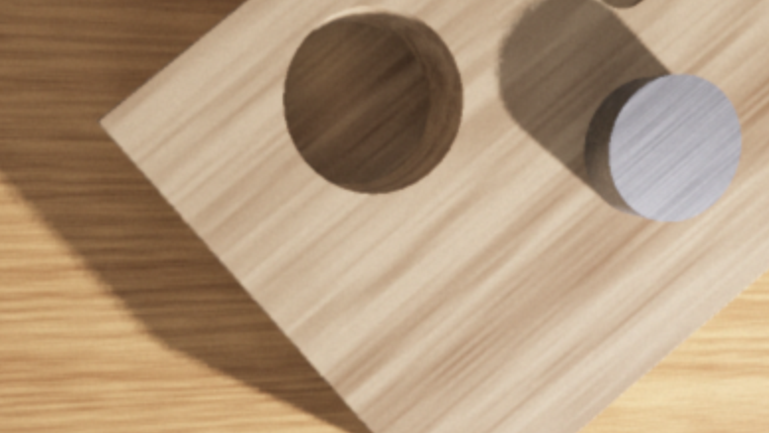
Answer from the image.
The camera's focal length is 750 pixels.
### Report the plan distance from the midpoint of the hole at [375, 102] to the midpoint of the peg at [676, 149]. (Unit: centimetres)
About 7.1 centimetres

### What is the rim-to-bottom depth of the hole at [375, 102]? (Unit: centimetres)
About 2.9 centimetres

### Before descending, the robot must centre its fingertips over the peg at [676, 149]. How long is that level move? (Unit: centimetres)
About 9.3 centimetres

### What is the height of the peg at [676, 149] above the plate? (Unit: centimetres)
About 1.2 centimetres

